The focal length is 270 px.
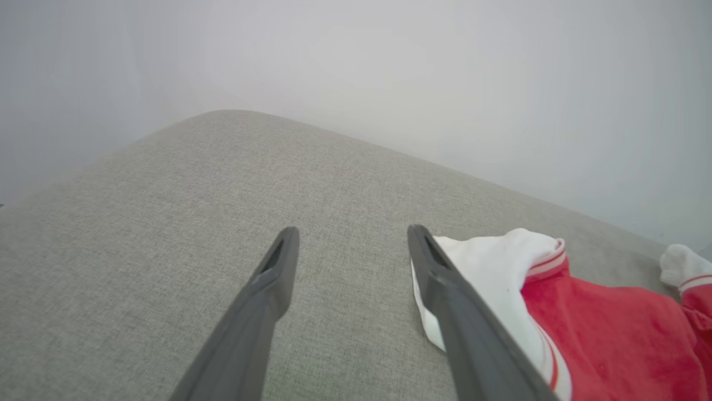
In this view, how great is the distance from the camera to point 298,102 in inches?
22.96

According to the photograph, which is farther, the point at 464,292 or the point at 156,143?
the point at 156,143

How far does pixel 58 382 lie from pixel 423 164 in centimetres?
40.0

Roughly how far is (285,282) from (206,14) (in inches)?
25.52

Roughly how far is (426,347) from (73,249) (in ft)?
0.83

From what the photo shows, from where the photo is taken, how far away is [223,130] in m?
0.37

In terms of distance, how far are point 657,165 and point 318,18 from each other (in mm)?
697

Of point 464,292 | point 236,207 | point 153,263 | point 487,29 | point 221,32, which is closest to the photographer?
point 464,292

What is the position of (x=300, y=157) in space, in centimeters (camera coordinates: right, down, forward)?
(-6.6, -4.3, 33.6)

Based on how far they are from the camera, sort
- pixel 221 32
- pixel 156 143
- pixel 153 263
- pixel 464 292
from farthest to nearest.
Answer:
pixel 221 32 → pixel 156 143 → pixel 153 263 → pixel 464 292

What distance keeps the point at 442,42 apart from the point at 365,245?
1.346 ft

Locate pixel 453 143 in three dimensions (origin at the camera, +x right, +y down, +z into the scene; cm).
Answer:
(20.1, -9.9, 55.9)

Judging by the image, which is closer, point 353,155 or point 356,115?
point 353,155

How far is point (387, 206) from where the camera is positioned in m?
0.28

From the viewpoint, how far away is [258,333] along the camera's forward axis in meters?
0.07

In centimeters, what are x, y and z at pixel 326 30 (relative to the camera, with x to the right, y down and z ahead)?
(-5.2, -29.7, 49.8)

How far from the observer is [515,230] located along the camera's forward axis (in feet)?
0.71

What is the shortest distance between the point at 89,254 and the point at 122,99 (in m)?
0.65

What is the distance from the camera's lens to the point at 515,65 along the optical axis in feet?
1.52

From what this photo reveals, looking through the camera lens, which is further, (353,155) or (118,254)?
(353,155)

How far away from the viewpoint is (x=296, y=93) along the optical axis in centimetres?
57.4

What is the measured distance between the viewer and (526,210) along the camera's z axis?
0.34 metres

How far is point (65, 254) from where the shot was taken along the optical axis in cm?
18.2
